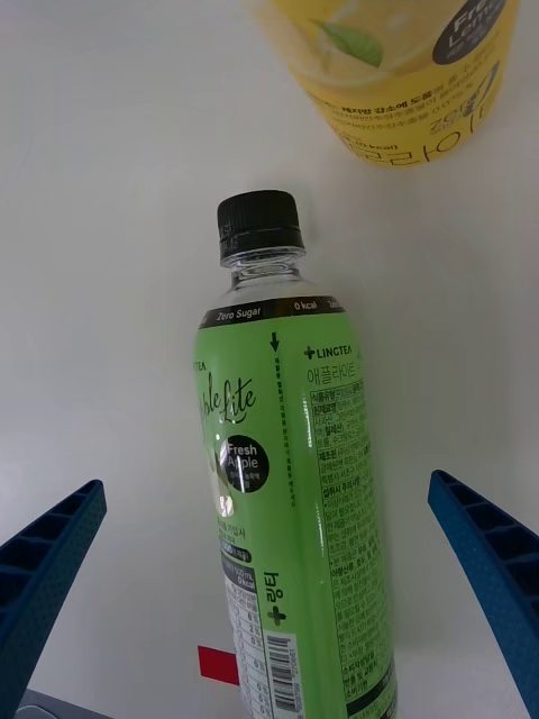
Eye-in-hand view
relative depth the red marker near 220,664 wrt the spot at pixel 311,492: 0.099m
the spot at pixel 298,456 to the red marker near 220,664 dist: 0.174m
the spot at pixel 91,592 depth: 0.275m
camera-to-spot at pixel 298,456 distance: 0.141m
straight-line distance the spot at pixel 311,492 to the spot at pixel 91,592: 0.209m
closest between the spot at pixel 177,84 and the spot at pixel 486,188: the spot at pixel 486,188
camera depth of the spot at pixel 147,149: 0.218m
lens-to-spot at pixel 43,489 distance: 0.280m
